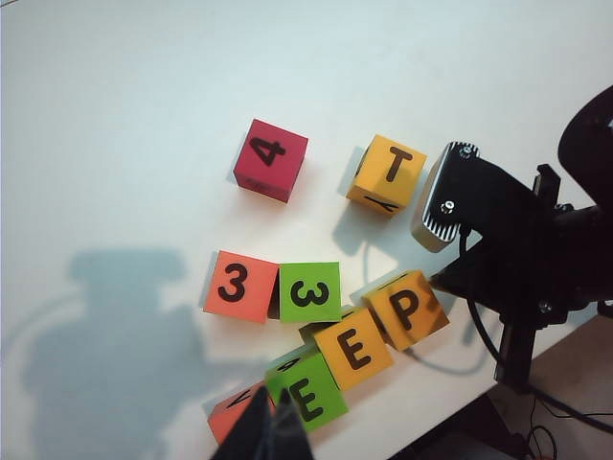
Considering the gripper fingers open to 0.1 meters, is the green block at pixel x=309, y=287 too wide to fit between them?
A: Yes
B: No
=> B: No
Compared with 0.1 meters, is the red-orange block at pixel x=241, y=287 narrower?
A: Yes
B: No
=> A: Yes
